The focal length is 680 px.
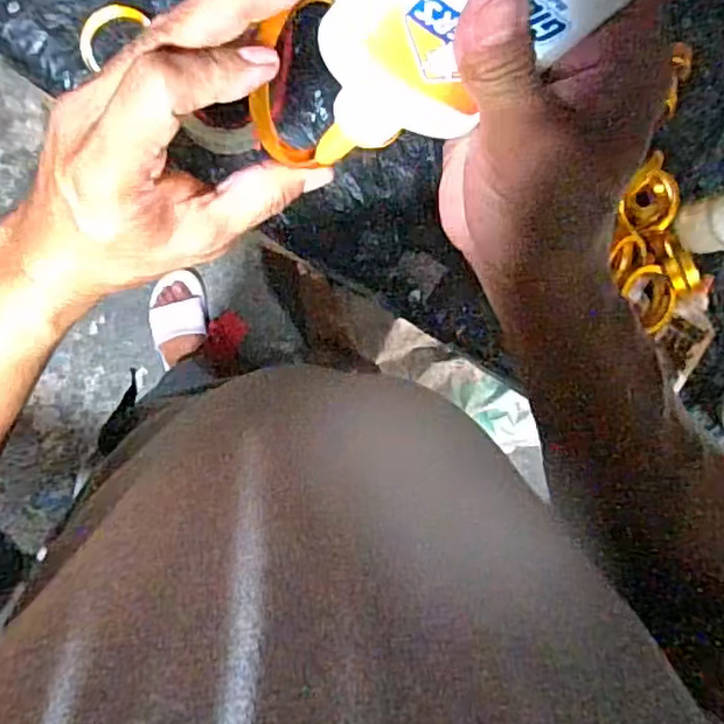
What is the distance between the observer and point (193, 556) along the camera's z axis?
0.811 feet

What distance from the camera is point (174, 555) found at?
249 mm

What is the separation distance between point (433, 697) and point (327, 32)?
22.1 centimetres

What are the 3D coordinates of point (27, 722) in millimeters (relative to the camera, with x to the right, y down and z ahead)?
(-91, 97, 193)

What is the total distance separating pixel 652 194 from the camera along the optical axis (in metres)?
0.712

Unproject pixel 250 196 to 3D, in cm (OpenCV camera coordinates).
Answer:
(-4.7, -7.0, 28.0)

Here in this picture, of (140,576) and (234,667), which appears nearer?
(234,667)

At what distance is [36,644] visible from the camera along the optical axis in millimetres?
218

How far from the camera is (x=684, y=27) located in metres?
0.722

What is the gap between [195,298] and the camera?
4.221 feet

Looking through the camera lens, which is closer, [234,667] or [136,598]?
[234,667]

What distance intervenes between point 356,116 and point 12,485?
1233 millimetres

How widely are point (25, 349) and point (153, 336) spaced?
39.95 inches

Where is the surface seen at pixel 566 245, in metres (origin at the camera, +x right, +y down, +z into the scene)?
(0.082, -0.047, 0.270)

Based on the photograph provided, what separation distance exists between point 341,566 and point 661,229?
61.9 cm

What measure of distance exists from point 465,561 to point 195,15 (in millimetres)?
217

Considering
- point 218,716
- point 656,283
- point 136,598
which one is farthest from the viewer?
point 656,283

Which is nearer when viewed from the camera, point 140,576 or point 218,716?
point 218,716

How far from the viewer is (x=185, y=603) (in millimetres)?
228

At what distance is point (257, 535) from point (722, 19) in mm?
771

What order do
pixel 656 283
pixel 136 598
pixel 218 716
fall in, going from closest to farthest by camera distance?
pixel 218 716, pixel 136 598, pixel 656 283

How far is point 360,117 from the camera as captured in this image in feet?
0.858

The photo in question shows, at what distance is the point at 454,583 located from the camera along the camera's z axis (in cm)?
25.1
